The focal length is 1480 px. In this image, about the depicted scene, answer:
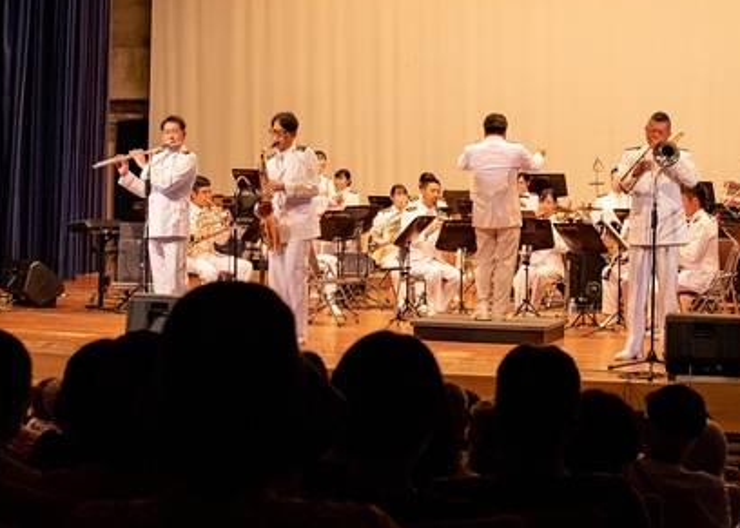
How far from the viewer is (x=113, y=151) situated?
57.7 feet

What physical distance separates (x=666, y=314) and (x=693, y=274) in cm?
273

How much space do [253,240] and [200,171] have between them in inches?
211

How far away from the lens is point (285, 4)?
1678cm

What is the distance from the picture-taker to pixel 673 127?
1574 centimetres

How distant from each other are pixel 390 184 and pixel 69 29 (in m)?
3.81

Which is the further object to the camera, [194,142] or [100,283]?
[194,142]

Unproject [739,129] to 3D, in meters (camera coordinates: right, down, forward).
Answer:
(3.88, -1.41, 15.30)

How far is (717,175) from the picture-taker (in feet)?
50.2

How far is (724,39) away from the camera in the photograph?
50.3 feet

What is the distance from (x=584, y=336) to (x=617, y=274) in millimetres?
1169

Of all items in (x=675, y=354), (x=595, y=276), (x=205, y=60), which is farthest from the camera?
(x=205, y=60)

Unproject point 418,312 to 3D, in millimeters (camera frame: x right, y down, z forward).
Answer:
(418, 418, 12791)

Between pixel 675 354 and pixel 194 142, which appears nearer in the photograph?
pixel 675 354

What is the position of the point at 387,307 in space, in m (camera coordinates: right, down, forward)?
(0.17, 0.41, 14.27)

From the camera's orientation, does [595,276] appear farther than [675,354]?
Yes

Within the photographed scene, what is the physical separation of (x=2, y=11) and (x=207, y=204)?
3615 millimetres

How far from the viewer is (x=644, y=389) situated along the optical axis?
796 centimetres

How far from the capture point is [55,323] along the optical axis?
1126 cm

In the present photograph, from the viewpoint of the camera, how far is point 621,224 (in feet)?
38.0

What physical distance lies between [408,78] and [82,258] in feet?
13.6

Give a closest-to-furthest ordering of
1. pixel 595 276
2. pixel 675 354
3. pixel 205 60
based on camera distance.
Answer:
pixel 675 354
pixel 595 276
pixel 205 60

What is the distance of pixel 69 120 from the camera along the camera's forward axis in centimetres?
1577
